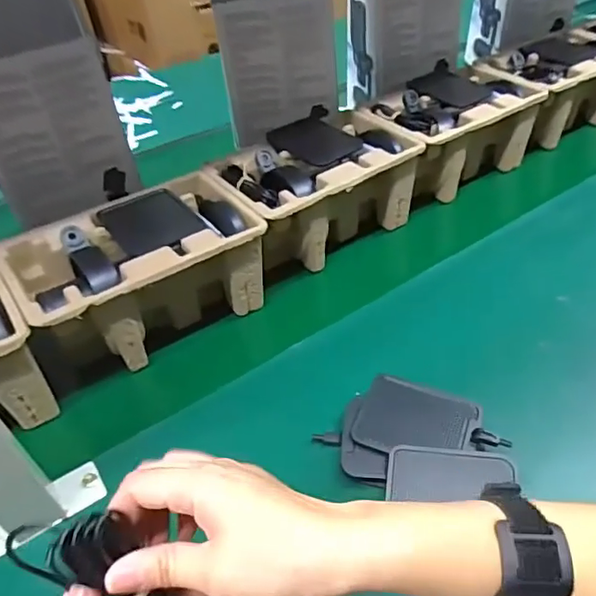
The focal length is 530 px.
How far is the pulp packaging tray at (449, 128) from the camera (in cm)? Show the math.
Edges: (417, 171), (547, 95)
Actual span ≈ 20.8 cm
Span in pixels = sqrt((547 - 417)^2 + (171 - 95)^2) = 151 px
Distance = focal length * actual span / span in pixels = 530 * 20.8 / 151 = 73.0 cm
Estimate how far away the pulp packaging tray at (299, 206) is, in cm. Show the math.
Edges: (204, 170), (424, 147)
Actual span ≈ 26.6 cm
Span in pixels = sqrt((424 - 204)^2 + (170 - 147)^2) = 221 px
Distance = focal length * actual span / span in pixels = 530 * 26.6 / 221 = 63.8 cm
